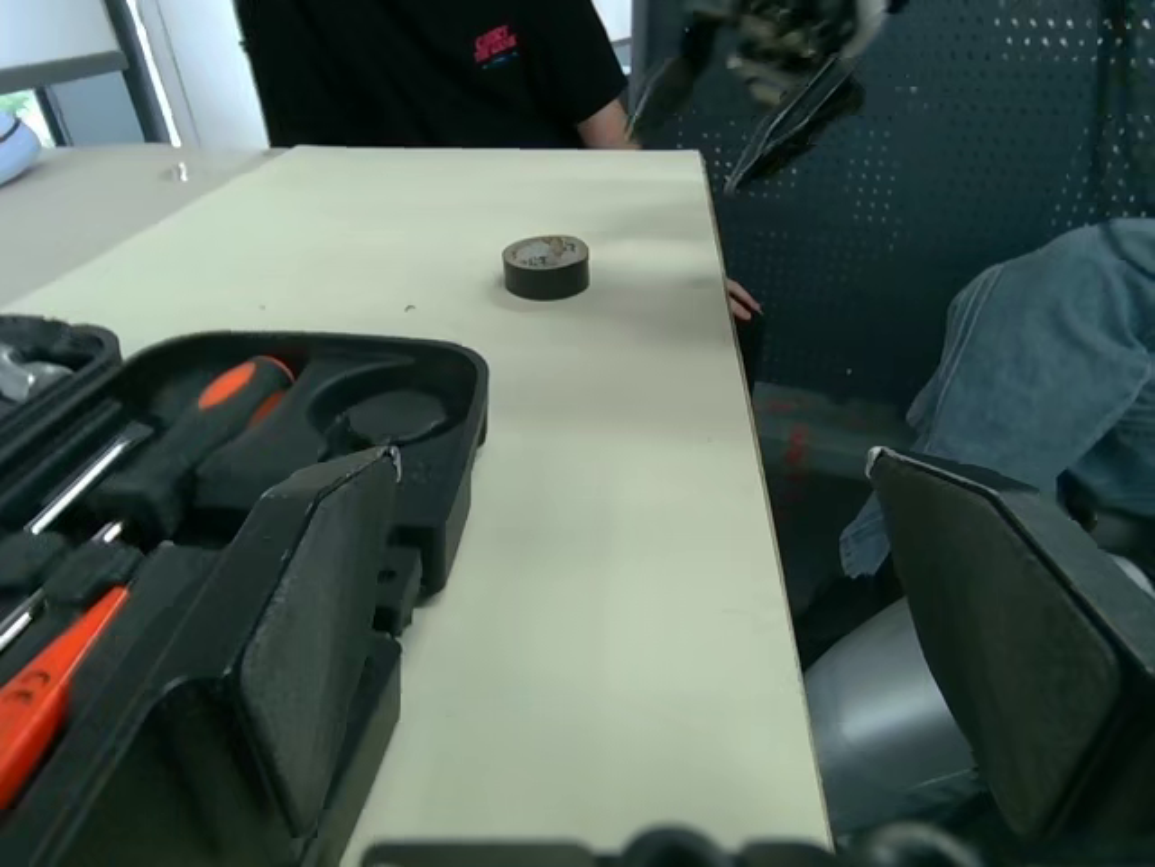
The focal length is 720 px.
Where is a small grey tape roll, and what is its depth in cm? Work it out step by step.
Position in the image: (547, 270)
Endpoints: (504, 268), (589, 268)
Apparent size = 589 - 504 = 85 px
Physical size: about 4.2 cm
Depth = focal length * physical size / apparent size = 720 * 4.2 / 85 = 35.6 cm
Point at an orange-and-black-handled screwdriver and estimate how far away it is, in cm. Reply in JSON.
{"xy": [147, 495], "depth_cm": 18.9}
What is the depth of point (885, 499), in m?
0.101
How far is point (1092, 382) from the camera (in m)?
0.653
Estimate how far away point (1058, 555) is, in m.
0.068
